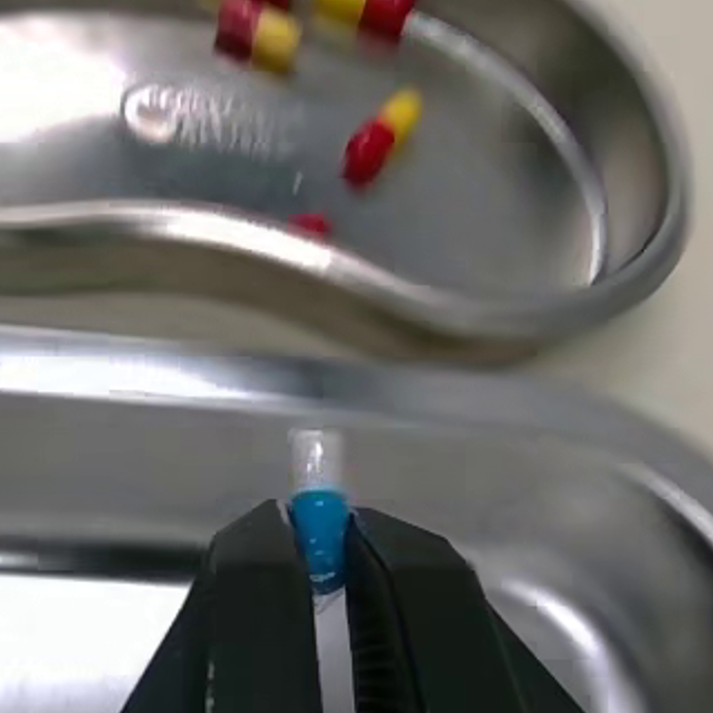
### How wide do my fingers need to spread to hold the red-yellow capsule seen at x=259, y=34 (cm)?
Approximately 1.3 cm

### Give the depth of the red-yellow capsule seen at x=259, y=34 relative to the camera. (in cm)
Approximately 19.4 cm

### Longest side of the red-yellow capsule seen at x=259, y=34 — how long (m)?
Approximately 0.019 m

